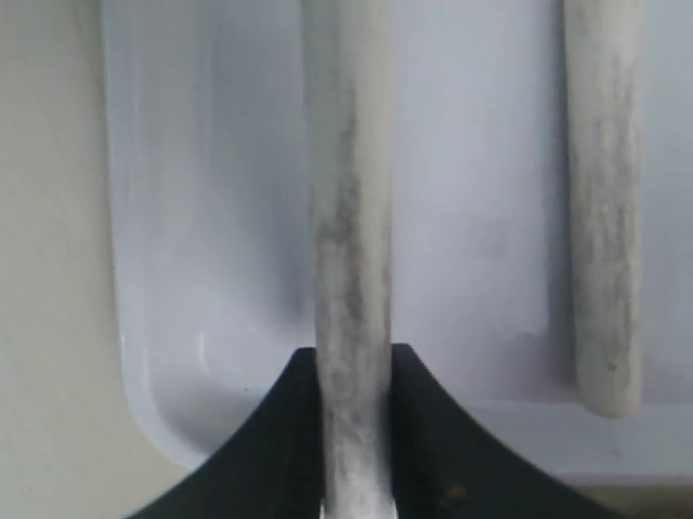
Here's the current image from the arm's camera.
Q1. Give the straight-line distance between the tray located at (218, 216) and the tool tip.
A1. It measures 5.0 cm.

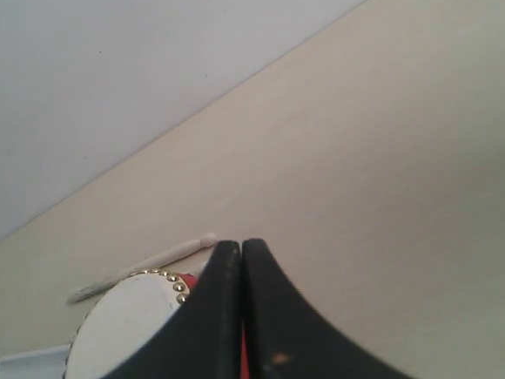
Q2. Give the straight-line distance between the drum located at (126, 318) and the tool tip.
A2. It measures 22.4 cm.

